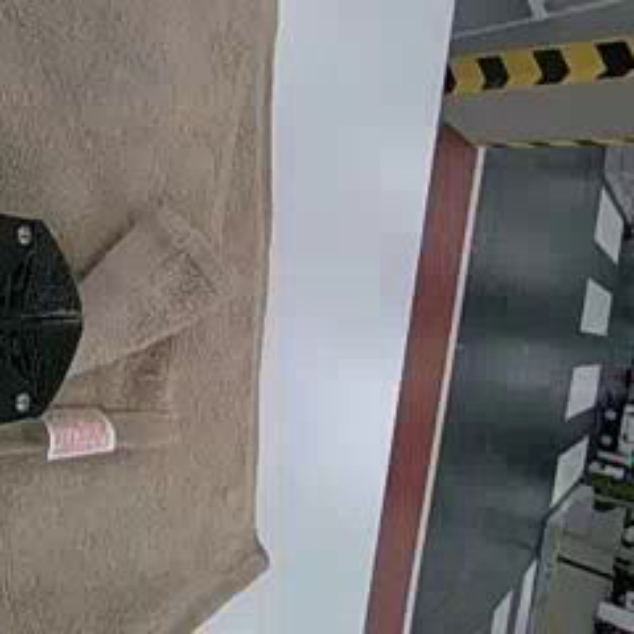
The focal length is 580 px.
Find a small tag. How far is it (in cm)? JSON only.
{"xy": [80, 429], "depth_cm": 23.7}
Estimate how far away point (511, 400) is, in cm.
415.2
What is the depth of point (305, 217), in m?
0.378
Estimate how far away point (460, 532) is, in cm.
361.6
